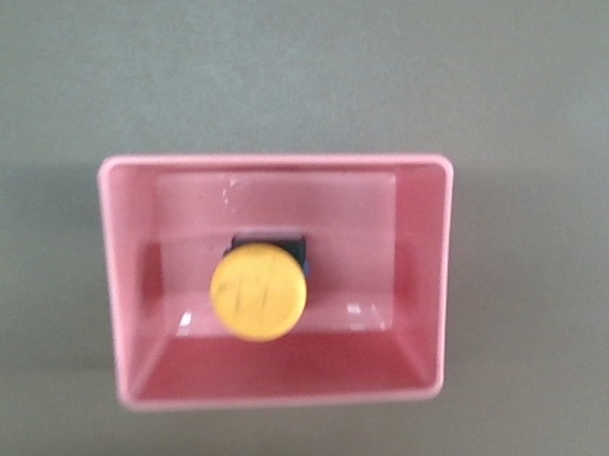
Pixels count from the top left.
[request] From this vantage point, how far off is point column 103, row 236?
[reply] About 30.2 cm.
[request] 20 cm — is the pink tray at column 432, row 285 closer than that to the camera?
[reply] No.
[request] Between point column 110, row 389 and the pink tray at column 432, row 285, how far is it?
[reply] About 18.6 cm.
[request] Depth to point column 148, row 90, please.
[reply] About 29.3 cm.
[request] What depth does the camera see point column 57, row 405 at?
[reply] About 31.2 cm.
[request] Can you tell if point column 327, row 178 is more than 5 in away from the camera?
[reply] Yes.
